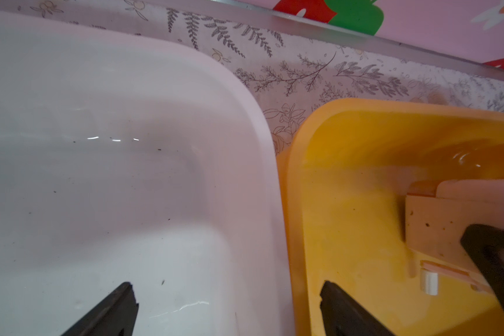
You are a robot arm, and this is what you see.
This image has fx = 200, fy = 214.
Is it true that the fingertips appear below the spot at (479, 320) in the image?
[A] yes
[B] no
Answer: B
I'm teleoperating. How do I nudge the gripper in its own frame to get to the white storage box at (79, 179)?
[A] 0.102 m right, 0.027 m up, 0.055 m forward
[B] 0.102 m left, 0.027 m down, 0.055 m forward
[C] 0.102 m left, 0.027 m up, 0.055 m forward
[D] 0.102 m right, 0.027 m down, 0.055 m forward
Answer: C
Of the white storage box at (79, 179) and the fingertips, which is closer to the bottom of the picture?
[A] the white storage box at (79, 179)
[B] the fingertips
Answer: B
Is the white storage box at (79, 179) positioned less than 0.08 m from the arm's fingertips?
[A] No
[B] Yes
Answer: A
